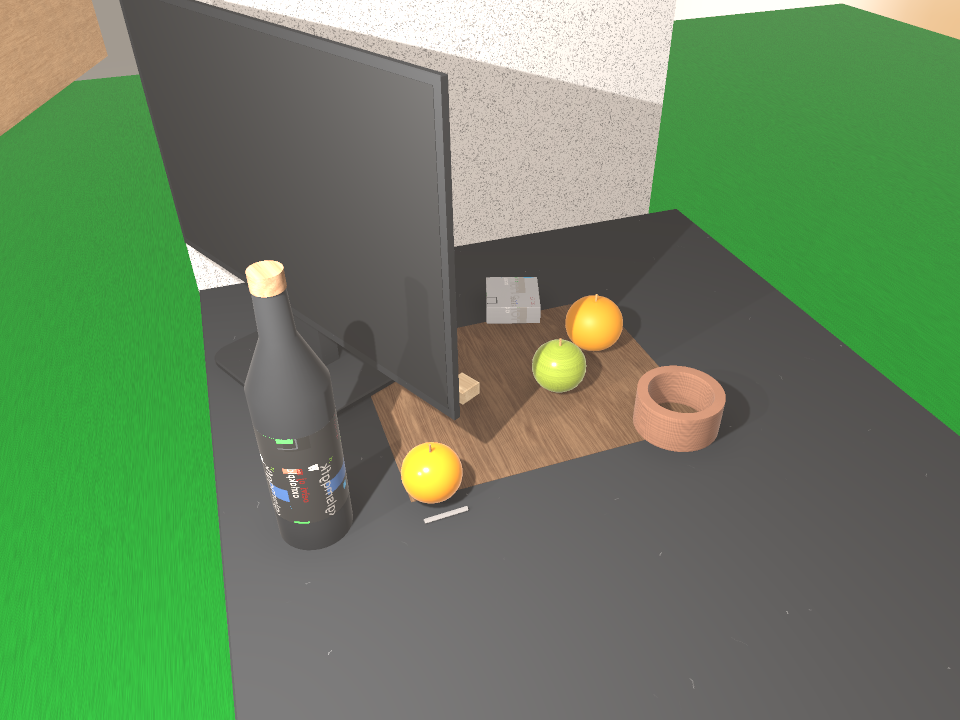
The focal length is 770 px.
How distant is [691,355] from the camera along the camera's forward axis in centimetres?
102.3

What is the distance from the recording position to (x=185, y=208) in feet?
3.488

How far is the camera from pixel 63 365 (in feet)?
7.531

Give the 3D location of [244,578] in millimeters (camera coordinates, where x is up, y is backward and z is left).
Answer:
(-212, -741, 228)

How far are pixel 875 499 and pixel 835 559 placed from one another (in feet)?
0.348

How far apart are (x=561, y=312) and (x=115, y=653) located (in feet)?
3.761

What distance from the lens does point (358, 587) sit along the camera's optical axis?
731 millimetres

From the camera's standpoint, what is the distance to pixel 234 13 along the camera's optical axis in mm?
762

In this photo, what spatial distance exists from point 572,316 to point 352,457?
34.1 centimetres

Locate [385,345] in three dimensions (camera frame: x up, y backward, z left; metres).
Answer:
(0.016, -0.833, 0.103)

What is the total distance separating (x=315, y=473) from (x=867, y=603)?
20.72 inches

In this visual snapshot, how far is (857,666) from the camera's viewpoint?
66.0 cm

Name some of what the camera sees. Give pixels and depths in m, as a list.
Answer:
- monitor [312,187]: 0.796 m

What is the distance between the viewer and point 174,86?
0.921 meters

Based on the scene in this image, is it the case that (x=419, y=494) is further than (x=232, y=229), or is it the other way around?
(x=232, y=229)

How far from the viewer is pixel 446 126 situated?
2.022 ft

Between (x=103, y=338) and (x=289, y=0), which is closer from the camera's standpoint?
(x=289, y=0)

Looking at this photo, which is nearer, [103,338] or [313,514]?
[313,514]
